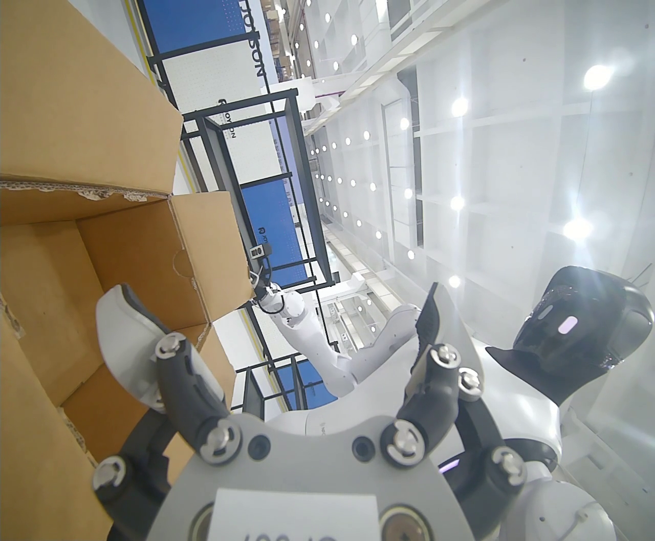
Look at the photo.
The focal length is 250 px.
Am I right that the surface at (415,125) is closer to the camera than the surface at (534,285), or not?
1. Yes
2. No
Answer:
2. No
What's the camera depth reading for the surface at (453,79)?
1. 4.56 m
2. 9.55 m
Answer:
1. 4.56 m
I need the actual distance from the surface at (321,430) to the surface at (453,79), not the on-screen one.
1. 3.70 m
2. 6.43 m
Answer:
2. 6.43 m
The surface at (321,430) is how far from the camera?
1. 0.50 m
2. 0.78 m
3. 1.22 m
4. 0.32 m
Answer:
1. 0.50 m
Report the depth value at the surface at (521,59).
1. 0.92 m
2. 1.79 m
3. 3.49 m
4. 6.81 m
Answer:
3. 3.49 m
